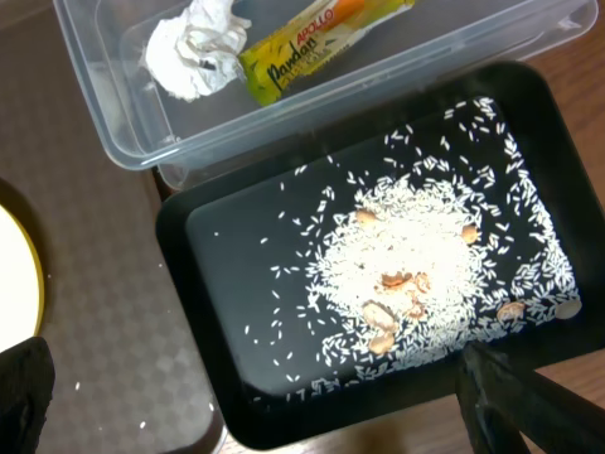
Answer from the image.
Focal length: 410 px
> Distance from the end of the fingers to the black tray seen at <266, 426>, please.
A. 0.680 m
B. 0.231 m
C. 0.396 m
B
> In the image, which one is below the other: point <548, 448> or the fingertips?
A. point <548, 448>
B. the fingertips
A
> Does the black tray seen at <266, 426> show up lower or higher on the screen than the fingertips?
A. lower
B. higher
A
